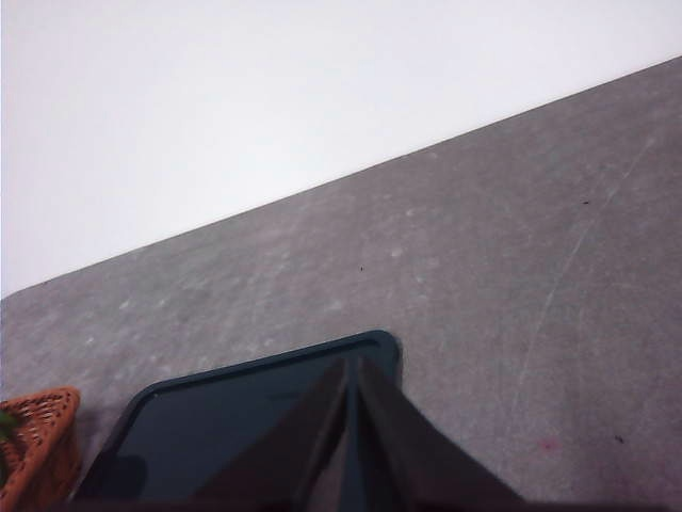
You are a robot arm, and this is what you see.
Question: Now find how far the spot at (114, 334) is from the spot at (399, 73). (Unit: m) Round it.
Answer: approx 0.52 metres

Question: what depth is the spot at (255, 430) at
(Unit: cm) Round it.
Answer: 37 centimetres from the camera.

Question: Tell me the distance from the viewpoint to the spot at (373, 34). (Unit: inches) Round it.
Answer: Looks like 26 inches.

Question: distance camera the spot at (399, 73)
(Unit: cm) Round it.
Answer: About 68 centimetres.

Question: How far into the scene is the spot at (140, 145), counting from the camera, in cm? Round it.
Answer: 77 centimetres.

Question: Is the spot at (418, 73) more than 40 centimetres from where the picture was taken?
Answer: Yes.

